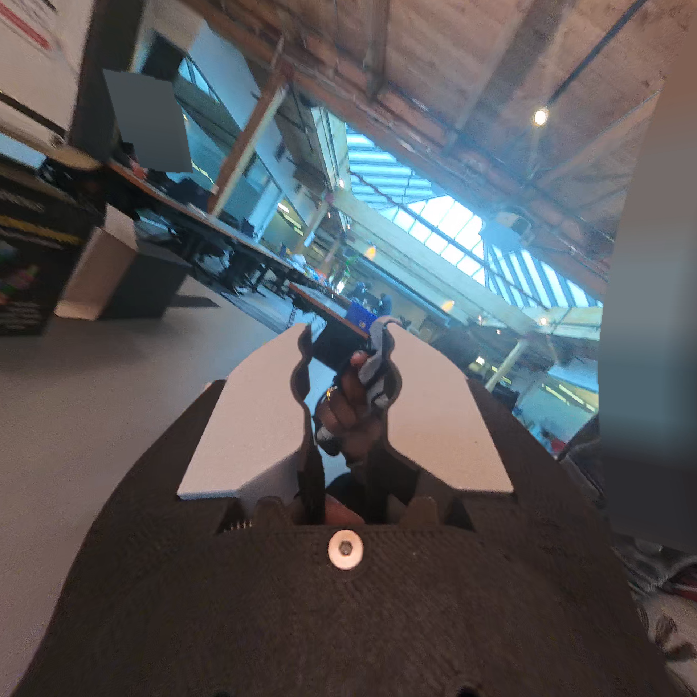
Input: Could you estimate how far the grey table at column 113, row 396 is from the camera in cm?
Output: 26.9 cm
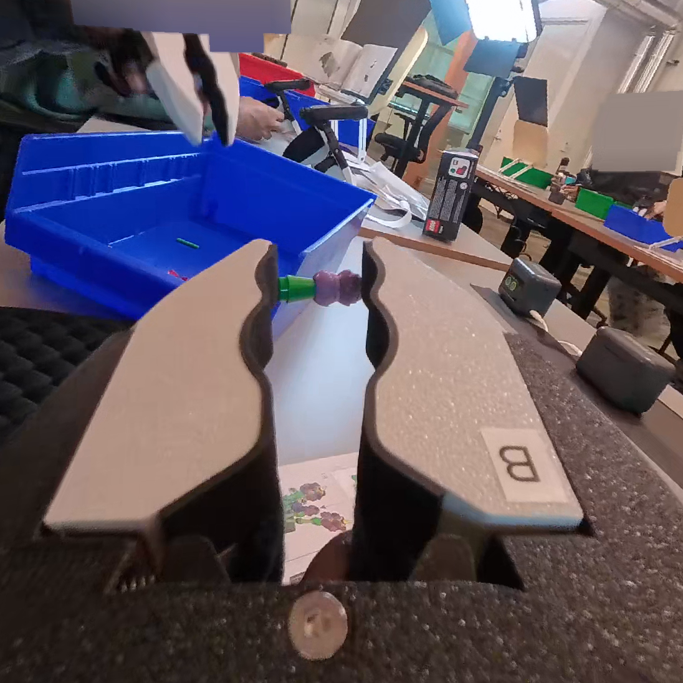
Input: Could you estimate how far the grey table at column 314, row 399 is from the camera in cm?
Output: 36.3 cm
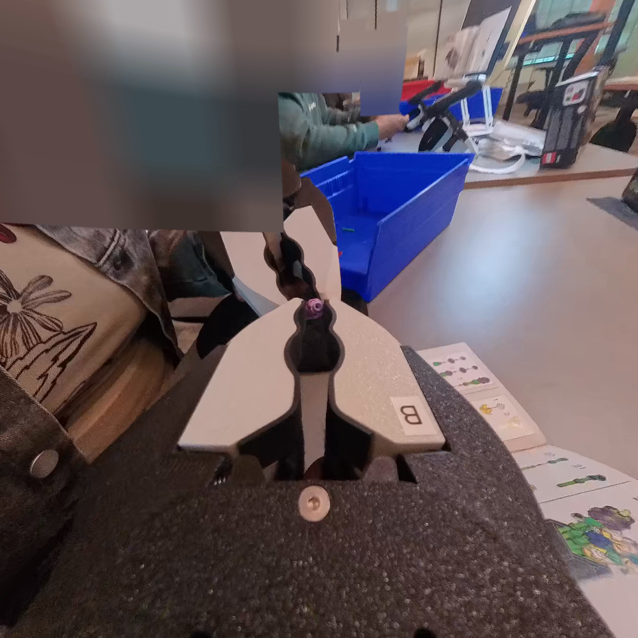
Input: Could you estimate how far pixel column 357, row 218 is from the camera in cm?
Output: 52.1 cm
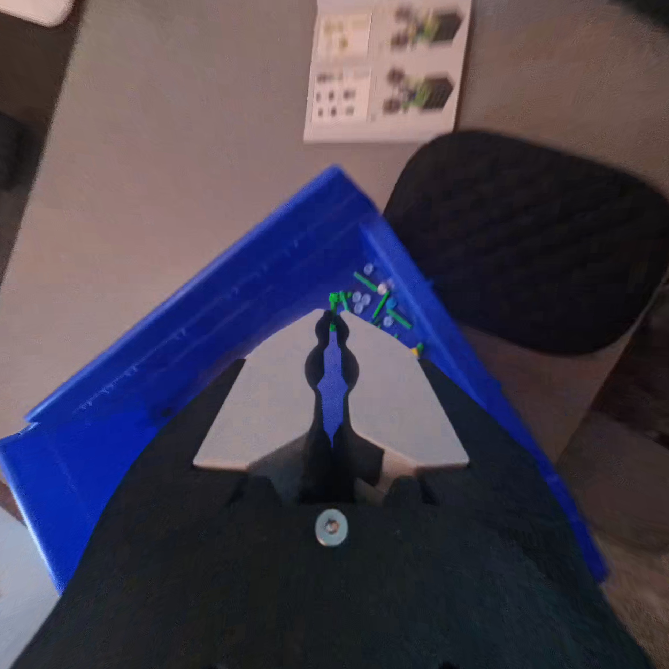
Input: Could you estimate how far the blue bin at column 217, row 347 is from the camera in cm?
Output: 23.5 cm
